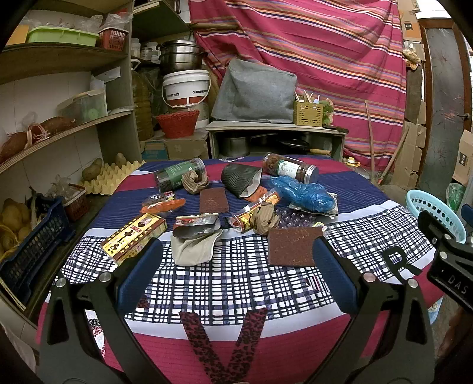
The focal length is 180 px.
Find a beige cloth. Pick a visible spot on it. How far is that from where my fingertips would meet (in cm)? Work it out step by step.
Where the fingertips would meet: at (236, 236), depth ≈ 13.1 cm
Beige cloth: at (189, 179), depth ≈ 39.9 cm
Ahead = object depth − fingertip depth = 39.9 − 13.1 = 26.8 cm
Right of the fingertips ≈ -10.5 cm
Down from the fingertips ≈ -5.5 cm
Distance = √(ahead² + right² + down²) = √(26.8² + (-10.5)² + (-5.5)²) = 29.3 cm
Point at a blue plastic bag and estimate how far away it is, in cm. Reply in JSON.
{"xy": [311, 196], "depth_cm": 29.0}
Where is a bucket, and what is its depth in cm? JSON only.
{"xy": [186, 88], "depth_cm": 91.4}
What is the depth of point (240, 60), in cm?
86.1
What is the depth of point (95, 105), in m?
0.501
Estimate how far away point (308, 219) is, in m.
0.308
